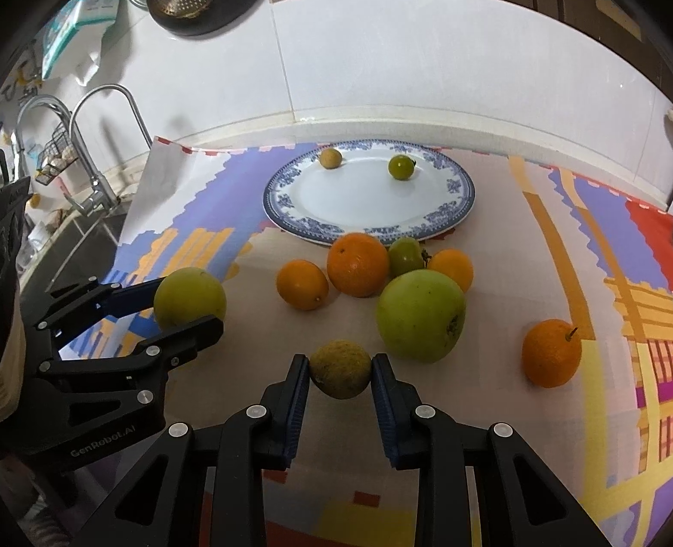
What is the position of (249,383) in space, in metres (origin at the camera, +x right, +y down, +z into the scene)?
(-0.054, 0.066, 0.146)

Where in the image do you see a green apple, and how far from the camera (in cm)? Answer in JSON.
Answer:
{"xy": [420, 317], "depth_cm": 11.7}

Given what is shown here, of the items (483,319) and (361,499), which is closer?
(361,499)

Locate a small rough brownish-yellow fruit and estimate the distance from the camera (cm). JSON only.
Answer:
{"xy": [341, 369], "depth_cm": 10.1}

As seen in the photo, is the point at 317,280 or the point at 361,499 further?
the point at 317,280

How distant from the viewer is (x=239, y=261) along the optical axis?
0.726 ft

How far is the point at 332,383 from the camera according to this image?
10.1cm

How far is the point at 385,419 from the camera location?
7.5cm

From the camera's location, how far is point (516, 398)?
0.12m

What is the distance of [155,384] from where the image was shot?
8.3 cm

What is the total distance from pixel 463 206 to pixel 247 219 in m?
0.21

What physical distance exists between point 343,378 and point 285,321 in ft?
0.27

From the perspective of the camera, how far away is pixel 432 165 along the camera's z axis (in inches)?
10.91

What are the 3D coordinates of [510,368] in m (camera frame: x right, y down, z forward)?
(0.106, 0.056, 0.128)

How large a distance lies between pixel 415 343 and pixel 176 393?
0.16m

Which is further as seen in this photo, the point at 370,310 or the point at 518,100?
the point at 518,100

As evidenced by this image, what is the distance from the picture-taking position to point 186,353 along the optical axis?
0.363 ft

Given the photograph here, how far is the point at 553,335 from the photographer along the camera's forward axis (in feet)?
0.34

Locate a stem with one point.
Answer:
[571, 335]

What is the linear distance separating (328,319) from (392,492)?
4.45 inches
